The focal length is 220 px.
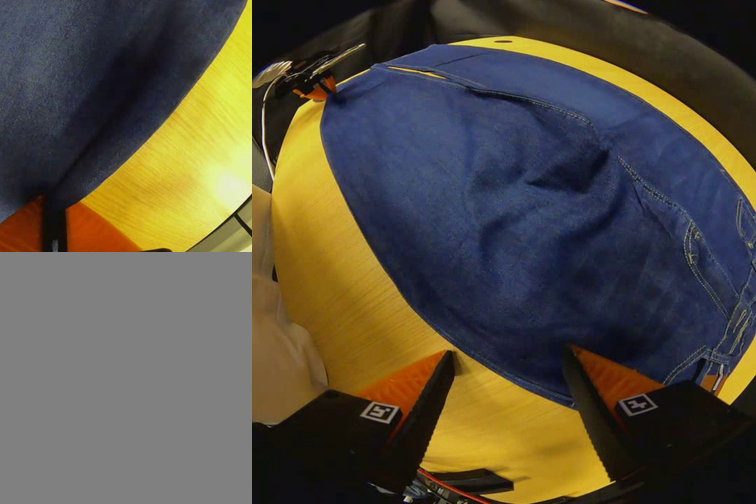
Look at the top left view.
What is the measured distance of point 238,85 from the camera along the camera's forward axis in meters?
0.145

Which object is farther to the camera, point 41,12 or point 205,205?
point 205,205

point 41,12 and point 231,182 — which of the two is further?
point 231,182

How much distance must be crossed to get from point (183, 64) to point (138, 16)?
45 mm

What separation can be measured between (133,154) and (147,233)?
8.1cm

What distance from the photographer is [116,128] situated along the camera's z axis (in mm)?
136

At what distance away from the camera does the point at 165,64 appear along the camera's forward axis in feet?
0.430

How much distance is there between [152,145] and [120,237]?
0.227 feet

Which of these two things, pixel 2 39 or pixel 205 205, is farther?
pixel 205 205

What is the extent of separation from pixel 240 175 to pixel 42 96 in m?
0.167

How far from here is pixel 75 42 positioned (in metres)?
0.122

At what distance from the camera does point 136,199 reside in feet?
0.493

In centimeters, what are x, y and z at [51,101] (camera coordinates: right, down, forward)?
(-4.5, -1.7, 12.7)

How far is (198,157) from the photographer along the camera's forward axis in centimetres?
15.1

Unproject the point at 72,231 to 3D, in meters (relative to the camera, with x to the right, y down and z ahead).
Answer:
(-0.022, 0.059, 0.094)

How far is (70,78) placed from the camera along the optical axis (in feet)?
0.415

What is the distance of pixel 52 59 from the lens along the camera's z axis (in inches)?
4.81

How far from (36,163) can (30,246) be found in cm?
7.1

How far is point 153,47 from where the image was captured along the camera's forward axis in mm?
130

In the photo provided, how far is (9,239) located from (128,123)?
3.86 inches

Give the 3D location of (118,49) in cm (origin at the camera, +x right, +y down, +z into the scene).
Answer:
(-0.2, -5.2, 12.8)
